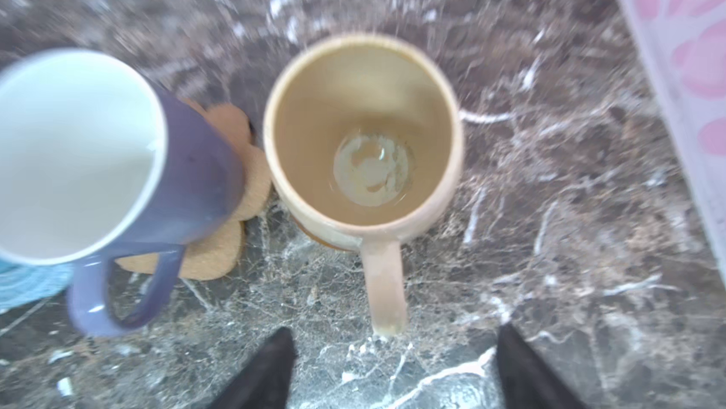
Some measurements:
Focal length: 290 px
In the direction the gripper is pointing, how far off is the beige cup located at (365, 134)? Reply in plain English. Along where the gripper points, the separation between its tips and the beige cup located at (365, 134) is 6 inches.
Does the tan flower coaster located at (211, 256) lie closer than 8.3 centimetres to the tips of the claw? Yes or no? no
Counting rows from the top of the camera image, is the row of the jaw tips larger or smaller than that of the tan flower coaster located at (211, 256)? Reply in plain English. The row number is larger for the jaw tips.
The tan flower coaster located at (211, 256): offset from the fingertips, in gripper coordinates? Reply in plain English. The TCP reaches the tan flower coaster located at (211, 256) after a tool-frame translation of 5 inches left, 2 inches down and 4 inches forward.
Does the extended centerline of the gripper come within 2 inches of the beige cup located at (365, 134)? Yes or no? yes
